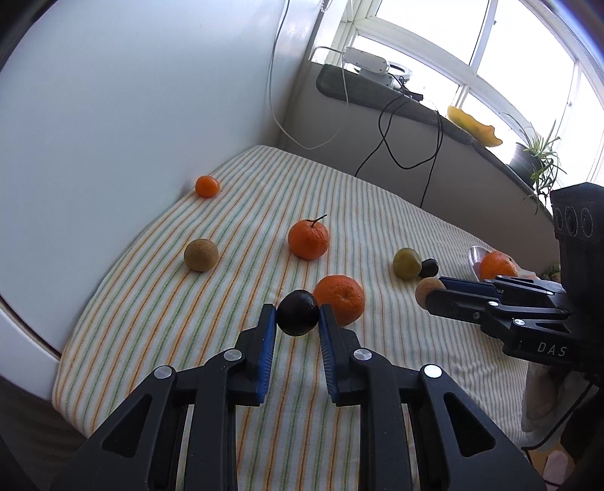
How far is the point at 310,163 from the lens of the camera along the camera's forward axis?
0.381 metres

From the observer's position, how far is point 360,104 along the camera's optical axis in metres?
0.453

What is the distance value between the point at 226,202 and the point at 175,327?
15.3 centimetres

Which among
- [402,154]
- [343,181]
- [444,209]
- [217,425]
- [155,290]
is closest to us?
[217,425]

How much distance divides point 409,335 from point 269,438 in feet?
0.469

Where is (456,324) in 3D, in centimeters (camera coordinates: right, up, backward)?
(17.4, -8.0, -20.2)

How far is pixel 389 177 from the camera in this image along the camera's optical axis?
21.82 inches

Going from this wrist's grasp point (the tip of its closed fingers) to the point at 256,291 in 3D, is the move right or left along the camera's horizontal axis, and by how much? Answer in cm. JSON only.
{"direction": "left", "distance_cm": 3.1}

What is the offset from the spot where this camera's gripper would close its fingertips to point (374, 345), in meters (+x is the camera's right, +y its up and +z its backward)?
(0.061, -0.039, -0.035)

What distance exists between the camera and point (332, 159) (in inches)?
21.99

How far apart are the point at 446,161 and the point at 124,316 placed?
685 mm

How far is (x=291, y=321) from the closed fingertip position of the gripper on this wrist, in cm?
1.5

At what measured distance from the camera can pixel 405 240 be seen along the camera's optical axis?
291 millimetres

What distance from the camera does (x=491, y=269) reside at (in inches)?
9.50

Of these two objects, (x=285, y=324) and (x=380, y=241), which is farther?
(x=380, y=241)

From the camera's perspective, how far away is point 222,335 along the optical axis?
14.0cm

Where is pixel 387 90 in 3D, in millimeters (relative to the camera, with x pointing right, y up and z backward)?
(213, 379, -422)

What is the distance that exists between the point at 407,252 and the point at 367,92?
42.7cm

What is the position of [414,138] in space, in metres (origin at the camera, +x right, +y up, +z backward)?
(0.287, 0.275, -0.469)

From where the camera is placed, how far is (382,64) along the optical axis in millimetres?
399

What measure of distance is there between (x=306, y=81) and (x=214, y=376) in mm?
593

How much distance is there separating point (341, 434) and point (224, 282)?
13.7 centimetres

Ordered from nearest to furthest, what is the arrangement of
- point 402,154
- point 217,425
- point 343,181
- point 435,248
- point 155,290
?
point 217,425 < point 155,290 < point 435,248 < point 343,181 < point 402,154

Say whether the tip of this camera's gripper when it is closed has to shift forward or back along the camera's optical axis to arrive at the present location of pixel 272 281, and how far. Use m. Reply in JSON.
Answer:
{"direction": "forward", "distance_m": 0.055}

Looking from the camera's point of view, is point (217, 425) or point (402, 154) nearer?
point (217, 425)

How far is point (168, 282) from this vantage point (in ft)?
0.507

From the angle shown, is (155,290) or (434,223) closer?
(155,290)
